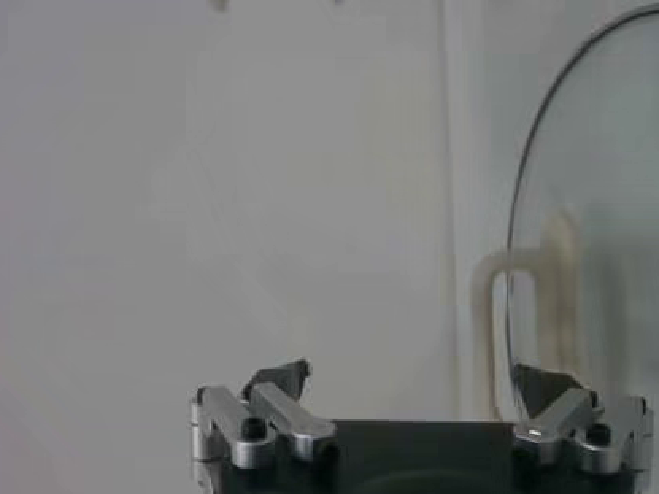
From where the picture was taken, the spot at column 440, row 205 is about 566 millimetres away.
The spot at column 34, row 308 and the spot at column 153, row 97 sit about 262 millimetres from each other.
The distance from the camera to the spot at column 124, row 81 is 600 millimetres.
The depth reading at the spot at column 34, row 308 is 602 millimetres.
